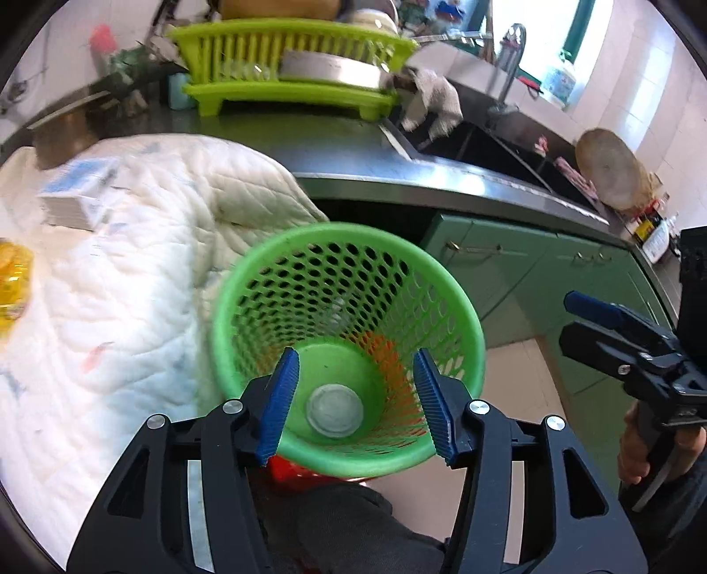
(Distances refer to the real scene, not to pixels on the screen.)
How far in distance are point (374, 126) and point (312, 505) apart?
0.573 metres

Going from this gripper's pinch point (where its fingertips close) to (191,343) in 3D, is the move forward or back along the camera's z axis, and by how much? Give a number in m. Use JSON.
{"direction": "forward", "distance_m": 0.076}

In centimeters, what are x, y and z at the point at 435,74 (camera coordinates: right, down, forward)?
(13.4, -35.4, 34.2)

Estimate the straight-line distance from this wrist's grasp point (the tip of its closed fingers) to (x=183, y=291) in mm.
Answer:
159

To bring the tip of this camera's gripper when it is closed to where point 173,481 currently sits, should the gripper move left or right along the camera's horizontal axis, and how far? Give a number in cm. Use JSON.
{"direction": "left", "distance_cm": 5.0}

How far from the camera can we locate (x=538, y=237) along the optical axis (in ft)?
1.511

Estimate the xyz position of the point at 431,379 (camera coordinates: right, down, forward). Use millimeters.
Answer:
(28, 35, 96)

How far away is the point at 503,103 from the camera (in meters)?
0.620

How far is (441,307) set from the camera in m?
0.317

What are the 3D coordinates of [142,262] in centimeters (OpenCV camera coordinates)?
(-15.7, -1.7, 15.5)

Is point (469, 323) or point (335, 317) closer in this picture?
point (469, 323)

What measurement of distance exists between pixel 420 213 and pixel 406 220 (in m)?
0.023

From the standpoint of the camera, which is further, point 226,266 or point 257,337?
point 226,266

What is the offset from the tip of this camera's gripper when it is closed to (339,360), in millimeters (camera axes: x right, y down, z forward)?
(-29, 100, 342)

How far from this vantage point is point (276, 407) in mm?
85

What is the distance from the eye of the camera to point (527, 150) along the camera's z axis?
757 millimetres

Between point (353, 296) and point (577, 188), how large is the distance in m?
0.902

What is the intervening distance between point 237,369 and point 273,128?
33.6cm

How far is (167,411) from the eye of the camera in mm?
133

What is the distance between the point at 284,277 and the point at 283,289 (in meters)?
0.019

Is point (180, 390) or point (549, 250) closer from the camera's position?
point (180, 390)

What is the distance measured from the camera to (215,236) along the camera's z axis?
275 millimetres

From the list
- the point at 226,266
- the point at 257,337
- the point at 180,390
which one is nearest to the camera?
the point at 180,390

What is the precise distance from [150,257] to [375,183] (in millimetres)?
248

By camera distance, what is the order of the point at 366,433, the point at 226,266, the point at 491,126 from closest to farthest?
the point at 226,266 → the point at 366,433 → the point at 491,126

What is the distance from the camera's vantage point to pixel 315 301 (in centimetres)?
40.2

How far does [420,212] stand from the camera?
37.6 cm
